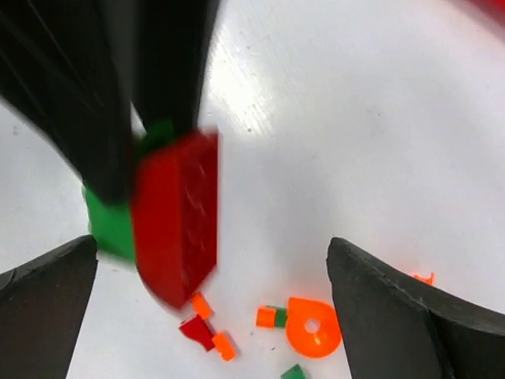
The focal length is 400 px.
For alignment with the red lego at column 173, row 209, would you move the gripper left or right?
The answer is left.
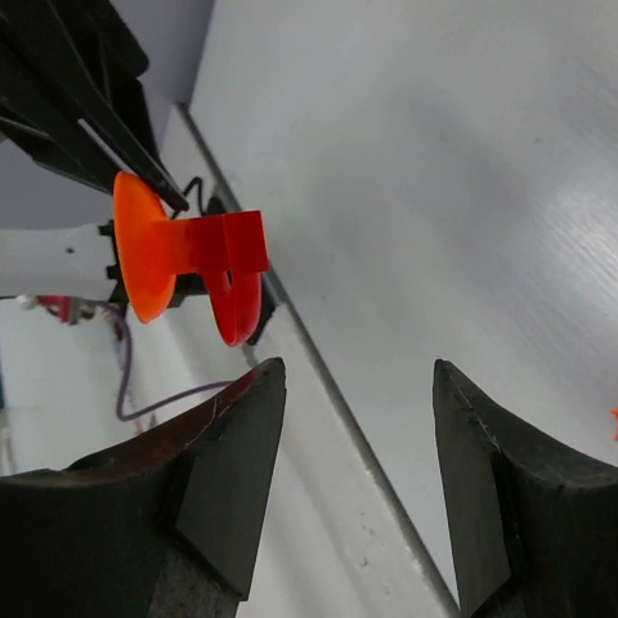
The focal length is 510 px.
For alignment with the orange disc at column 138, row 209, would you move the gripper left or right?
The answer is left.
